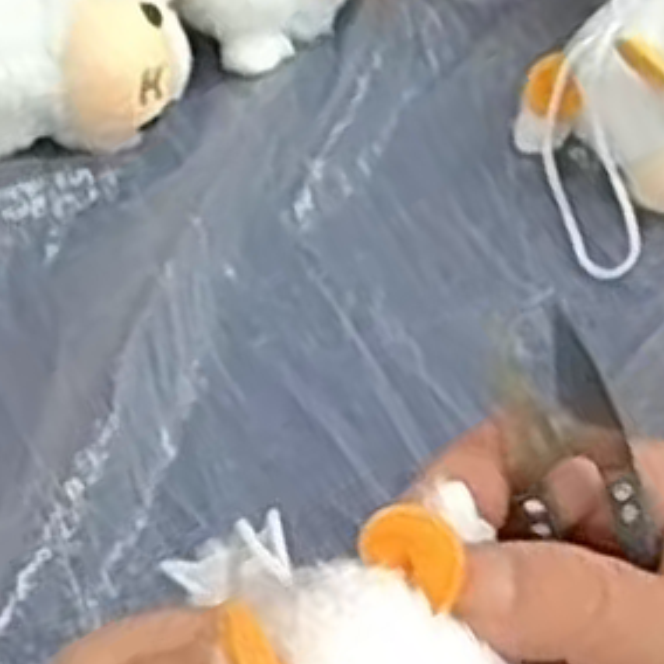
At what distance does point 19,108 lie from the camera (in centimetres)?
42.8

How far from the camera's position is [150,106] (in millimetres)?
433

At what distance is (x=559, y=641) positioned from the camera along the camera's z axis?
0.868ft

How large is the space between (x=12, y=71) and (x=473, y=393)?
15.4 centimetres

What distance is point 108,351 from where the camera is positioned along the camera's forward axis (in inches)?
15.59

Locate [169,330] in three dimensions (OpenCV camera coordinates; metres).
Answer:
(-0.043, 0.000, 0.409)

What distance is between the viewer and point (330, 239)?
1.443ft

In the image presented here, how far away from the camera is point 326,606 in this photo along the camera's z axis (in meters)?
0.259

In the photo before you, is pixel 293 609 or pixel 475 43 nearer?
pixel 293 609

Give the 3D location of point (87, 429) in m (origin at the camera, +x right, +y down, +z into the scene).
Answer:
(-0.061, 0.024, 0.382)

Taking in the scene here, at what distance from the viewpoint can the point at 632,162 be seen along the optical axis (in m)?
0.435

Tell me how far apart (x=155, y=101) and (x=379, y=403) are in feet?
0.348

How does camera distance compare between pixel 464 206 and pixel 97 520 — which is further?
pixel 464 206

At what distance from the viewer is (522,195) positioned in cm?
45.1

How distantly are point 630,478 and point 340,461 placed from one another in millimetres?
130

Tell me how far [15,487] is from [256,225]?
0.107 m

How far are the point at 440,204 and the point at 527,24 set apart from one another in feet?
0.241

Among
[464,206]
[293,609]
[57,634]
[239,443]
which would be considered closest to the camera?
[293,609]

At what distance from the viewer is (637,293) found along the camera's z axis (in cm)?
43.4

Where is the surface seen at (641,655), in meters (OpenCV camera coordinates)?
(0.053, 0.055, 0.264)

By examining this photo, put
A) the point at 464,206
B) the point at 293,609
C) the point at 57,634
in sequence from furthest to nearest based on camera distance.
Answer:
the point at 464,206 → the point at 57,634 → the point at 293,609

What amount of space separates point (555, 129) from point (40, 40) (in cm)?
14.7
